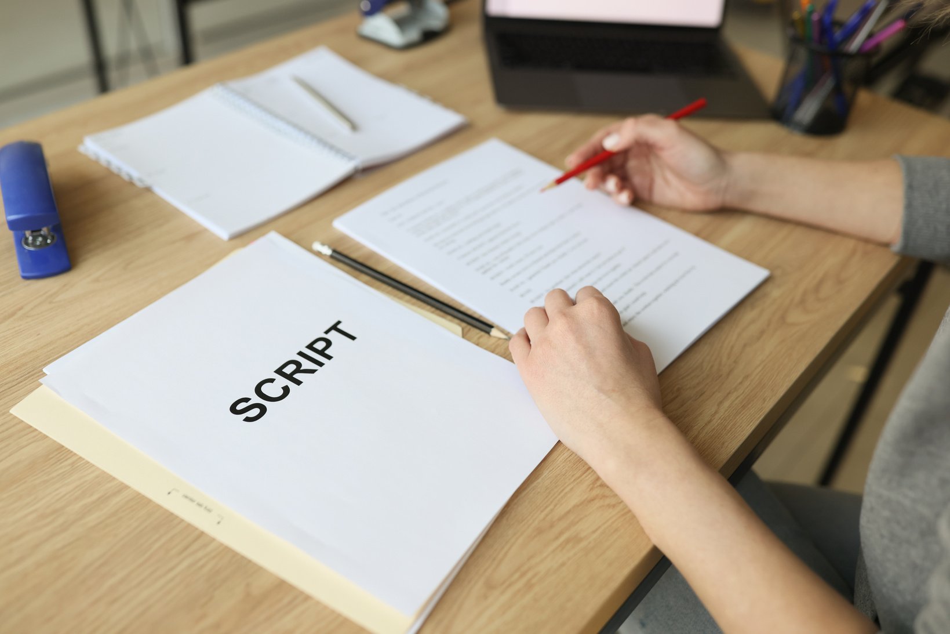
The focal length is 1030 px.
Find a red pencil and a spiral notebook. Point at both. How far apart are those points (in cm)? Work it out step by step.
Red pencil: pixel (610, 154), depth: about 87.5 cm
Spiral notebook: pixel (270, 141), depth: about 89.6 cm
Difference in the image plane: about 29.4 cm
Depth difference = 89.6 - 87.5 = 2.1 cm
Distance = sqrt(difference in the image plane^2 + depth difference^2) = sqrt(29.4^2 + 2.1^2) = 29.5 cm
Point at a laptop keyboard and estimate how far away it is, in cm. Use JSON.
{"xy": [611, 54], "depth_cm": 105.2}
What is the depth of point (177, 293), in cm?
74.6
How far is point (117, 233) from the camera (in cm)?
79.7
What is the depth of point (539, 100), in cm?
98.5
